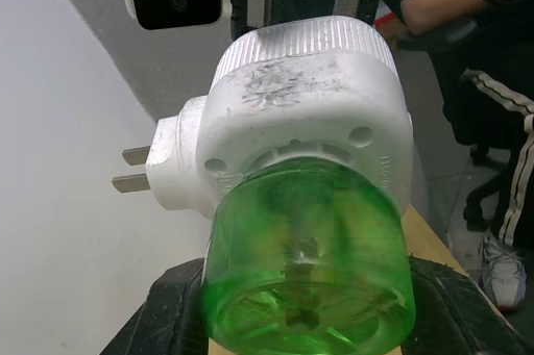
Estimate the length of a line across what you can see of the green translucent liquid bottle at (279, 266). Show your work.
Physical size ≈ 3.9 cm
Edges: (204, 277), (405, 250)
Size in pixels = √((405 - 204)² + (277 - 250)²) = 203 px
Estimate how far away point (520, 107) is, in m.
0.85
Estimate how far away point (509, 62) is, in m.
0.88
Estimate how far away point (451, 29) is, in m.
0.88
